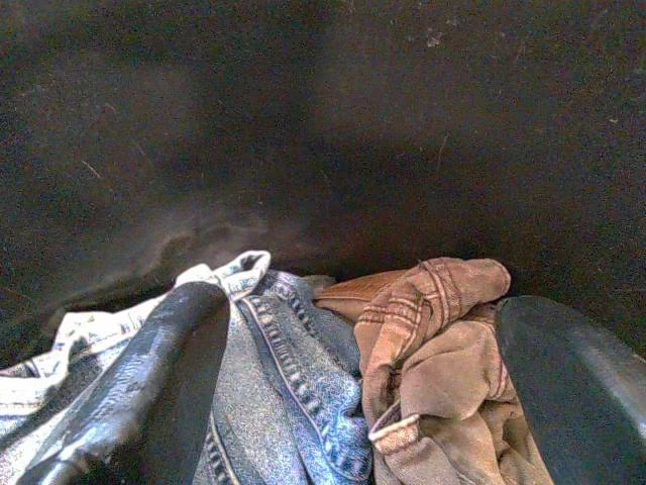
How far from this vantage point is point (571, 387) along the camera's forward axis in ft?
0.235

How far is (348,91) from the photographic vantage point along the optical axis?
15.1cm

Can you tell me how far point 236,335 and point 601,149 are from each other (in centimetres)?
18.4

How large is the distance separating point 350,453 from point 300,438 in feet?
0.095

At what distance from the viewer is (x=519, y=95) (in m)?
0.130

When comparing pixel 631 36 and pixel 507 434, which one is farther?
pixel 507 434

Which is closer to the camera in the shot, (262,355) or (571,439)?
(571,439)

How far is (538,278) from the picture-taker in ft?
0.585

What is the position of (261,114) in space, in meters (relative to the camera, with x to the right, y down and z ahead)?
(-0.025, -0.050, 0.161)

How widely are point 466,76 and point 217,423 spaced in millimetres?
178

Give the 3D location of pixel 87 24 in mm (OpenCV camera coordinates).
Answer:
(-68, -62, 117)

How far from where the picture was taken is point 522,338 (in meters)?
0.088

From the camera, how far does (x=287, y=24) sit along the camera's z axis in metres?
0.128

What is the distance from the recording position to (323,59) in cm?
13.9

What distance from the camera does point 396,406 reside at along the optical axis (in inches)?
6.50

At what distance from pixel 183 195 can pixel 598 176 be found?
168 mm

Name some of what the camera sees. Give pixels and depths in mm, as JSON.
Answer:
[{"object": "blue jeans", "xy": [294, 374], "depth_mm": 189}, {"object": "brown garment", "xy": [434, 354], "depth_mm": 168}]
